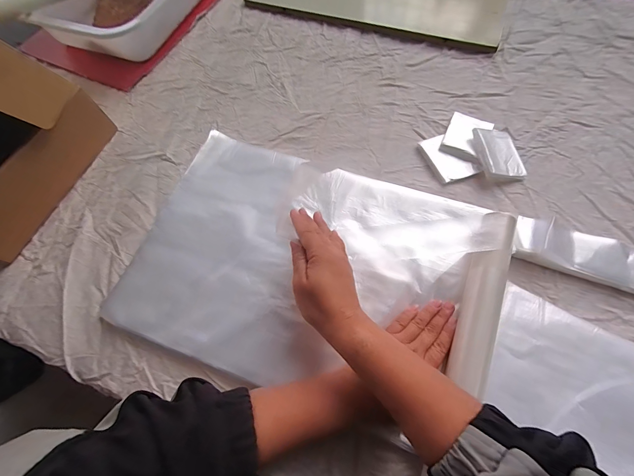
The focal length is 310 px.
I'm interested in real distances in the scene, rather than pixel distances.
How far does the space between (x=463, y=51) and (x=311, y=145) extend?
34.1 centimetres

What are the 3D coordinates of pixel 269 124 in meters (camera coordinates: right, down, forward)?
(-0.079, -0.190, 0.515)

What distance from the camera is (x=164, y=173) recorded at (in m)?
0.479

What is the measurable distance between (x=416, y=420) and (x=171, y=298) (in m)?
0.304

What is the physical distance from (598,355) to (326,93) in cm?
51.9

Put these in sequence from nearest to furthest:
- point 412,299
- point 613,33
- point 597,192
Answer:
point 412,299 → point 597,192 → point 613,33

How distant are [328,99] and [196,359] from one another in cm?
44.5

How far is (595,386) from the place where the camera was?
32.5 cm

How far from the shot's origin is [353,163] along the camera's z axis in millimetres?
474

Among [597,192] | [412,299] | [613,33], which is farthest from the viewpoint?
[613,33]

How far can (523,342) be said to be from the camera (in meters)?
0.347

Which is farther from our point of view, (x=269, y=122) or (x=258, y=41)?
(x=258, y=41)

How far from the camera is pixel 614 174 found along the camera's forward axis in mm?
445

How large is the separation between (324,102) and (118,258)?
40.0cm

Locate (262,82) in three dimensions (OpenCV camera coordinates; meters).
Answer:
(-0.098, -0.279, 0.552)

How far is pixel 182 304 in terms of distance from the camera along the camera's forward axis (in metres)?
0.379

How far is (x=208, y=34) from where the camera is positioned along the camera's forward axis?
23.75 inches

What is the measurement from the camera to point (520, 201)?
0.431 m

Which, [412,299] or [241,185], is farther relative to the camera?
[241,185]

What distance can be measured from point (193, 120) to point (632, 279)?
0.652 meters

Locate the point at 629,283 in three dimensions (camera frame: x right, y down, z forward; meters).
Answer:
(0.371, 0.054, 0.366)

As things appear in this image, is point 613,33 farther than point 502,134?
Yes

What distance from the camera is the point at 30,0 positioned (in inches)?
22.07
